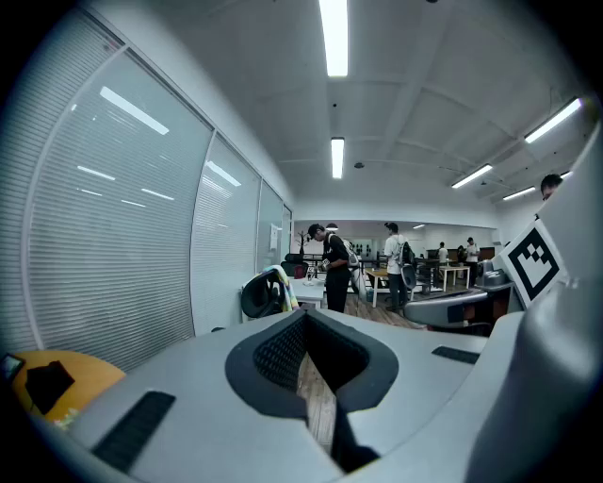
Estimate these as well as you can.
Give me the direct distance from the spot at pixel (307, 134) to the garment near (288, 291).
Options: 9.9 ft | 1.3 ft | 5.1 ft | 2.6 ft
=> 9.9 ft
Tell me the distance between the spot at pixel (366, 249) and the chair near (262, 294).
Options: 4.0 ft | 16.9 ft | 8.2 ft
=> 16.9 ft
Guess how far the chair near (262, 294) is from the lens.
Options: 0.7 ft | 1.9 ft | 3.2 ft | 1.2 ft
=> 1.9 ft
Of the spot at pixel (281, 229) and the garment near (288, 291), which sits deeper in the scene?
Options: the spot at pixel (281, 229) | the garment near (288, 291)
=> the spot at pixel (281, 229)
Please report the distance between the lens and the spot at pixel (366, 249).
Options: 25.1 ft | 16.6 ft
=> 16.6 ft
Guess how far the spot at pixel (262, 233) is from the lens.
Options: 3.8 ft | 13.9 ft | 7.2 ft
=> 7.2 ft
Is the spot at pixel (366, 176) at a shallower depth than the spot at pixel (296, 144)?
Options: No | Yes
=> No
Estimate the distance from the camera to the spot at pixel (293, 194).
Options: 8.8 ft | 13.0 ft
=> 13.0 ft
